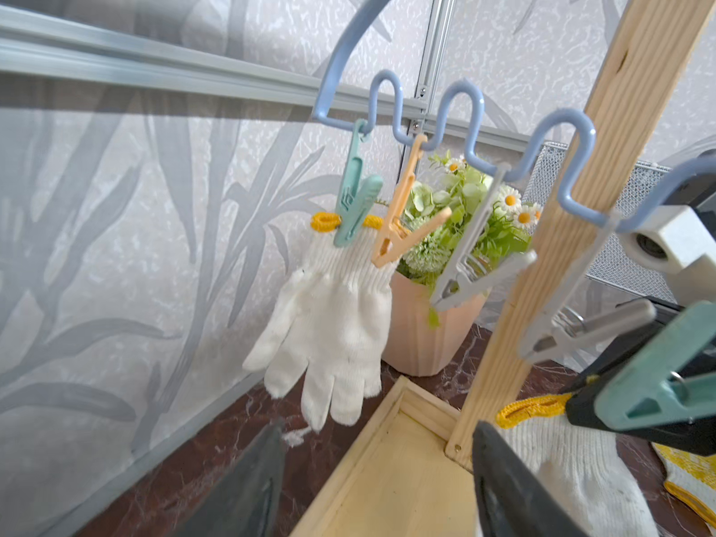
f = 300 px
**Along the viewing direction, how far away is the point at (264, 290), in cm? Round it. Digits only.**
47

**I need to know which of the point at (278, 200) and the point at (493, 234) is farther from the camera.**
point at (278, 200)

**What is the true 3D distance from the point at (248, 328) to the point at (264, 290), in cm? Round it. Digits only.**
6

